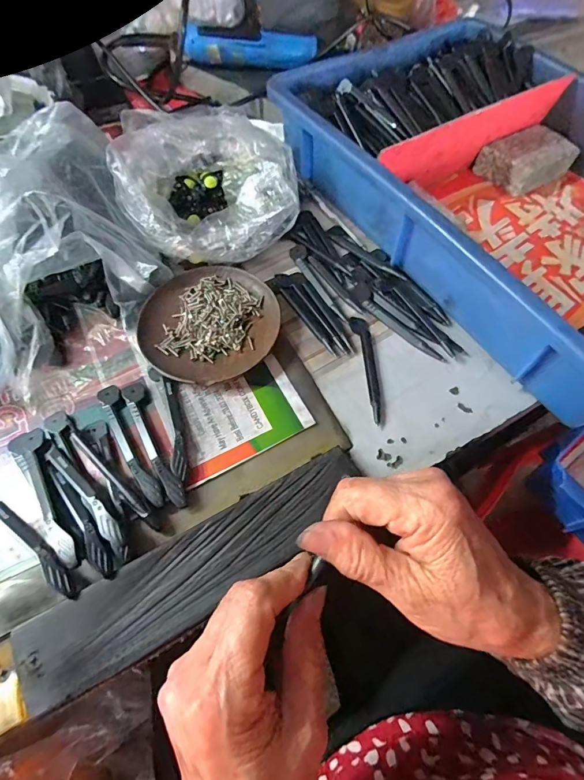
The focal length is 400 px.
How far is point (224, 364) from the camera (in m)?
0.328
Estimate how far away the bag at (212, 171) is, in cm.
36.5
